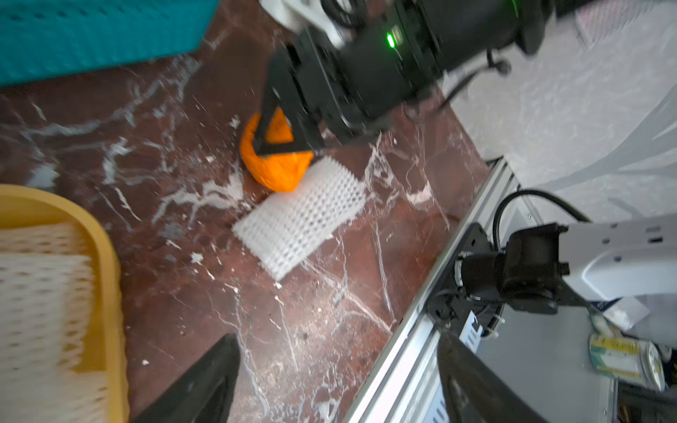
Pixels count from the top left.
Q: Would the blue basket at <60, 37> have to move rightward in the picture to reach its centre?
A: Yes.
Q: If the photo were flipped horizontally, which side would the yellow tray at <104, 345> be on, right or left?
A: Right.
